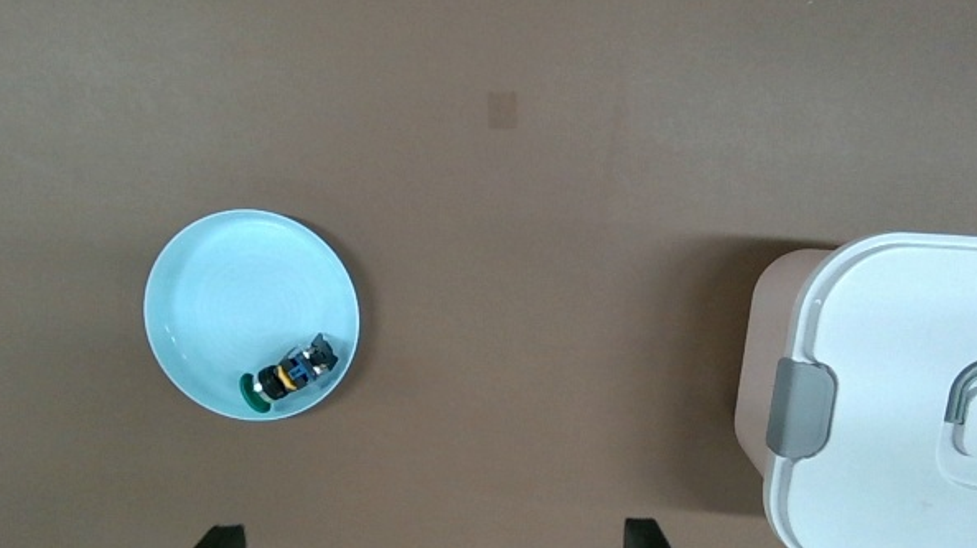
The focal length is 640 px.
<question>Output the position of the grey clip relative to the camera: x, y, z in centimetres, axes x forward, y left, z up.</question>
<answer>(41.3, -20.9, -7.3)</answer>
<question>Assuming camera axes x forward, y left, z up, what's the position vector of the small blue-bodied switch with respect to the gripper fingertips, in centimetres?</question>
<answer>(36.5, 14.1, -0.2)</answer>
